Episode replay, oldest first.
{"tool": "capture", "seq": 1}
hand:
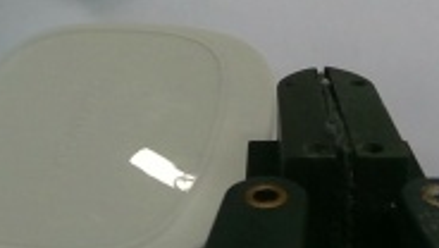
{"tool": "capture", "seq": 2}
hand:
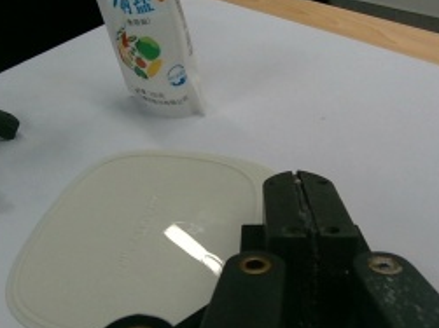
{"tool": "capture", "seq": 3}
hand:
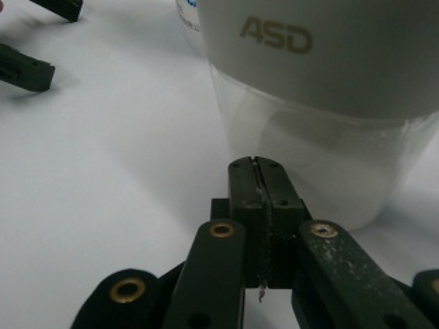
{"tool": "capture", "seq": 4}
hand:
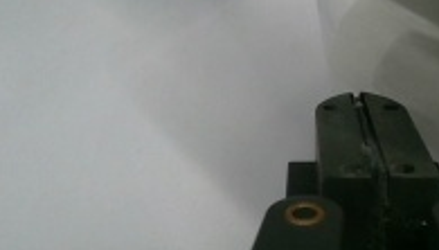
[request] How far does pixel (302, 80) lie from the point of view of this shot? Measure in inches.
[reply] Close to 6.1 in.
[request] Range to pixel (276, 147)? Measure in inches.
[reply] Its depth is about 5.7 in.
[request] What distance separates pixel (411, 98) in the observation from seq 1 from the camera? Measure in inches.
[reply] Its depth is about 10.3 in.
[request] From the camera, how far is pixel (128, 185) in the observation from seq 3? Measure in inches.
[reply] Depth: 6.1 in.
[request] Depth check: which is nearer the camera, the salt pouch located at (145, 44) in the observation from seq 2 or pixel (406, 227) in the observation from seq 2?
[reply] Pixel (406, 227) in the observation from seq 2 is closest.
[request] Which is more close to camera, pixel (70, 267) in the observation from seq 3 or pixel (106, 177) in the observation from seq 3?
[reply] I'd say pixel (70, 267) in the observation from seq 3.
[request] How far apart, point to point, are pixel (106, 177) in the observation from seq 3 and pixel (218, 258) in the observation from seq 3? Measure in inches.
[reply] I'd say 4.5 in.
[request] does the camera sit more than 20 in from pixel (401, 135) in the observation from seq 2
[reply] nope
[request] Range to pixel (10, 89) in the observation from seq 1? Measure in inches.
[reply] It's about 6.4 in away.
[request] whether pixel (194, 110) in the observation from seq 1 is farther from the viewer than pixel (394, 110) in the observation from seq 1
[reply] nope
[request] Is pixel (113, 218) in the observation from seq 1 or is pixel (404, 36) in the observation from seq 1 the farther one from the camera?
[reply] Pixel (404, 36) in the observation from seq 1.
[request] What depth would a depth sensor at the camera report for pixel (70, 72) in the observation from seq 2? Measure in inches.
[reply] The depth is 18.0 in.
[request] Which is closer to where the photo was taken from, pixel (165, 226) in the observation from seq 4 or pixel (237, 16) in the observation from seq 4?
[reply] The nearer one is pixel (165, 226) in the observation from seq 4.
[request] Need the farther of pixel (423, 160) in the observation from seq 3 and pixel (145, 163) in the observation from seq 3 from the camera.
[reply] Pixel (145, 163) in the observation from seq 3 is further away.
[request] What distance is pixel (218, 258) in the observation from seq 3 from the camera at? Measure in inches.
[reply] It's roughly 2.4 in from the lens.
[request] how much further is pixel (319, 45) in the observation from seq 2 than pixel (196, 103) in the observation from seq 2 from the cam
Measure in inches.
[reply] It's 2.1 in deeper.
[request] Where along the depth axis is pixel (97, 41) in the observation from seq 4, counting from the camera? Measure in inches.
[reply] Close to 7.4 in.
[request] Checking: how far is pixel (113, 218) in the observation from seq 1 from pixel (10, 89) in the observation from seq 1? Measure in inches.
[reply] Around 2.4 in, point to point.
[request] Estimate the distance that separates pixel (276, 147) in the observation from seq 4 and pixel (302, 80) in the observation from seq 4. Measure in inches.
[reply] 1.0 in or so.
